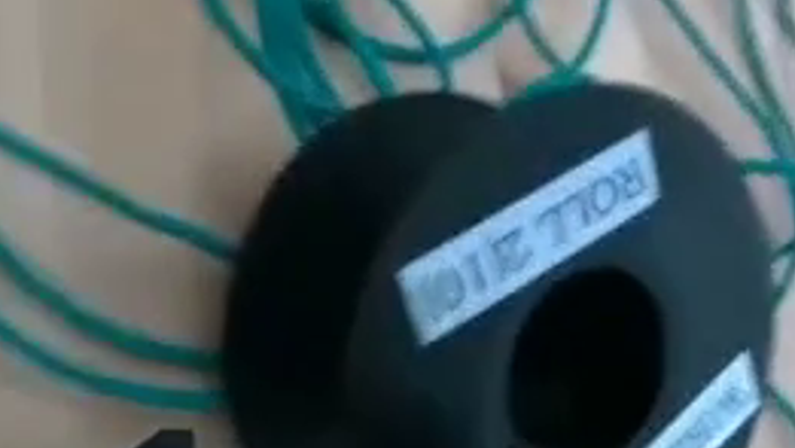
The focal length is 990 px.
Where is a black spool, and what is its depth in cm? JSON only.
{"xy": [507, 278], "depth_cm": 11.0}
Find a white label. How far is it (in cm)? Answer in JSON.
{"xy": [574, 211], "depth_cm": 11.3}
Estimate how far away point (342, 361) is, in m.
0.106
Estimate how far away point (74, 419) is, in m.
0.128
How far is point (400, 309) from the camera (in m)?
0.106
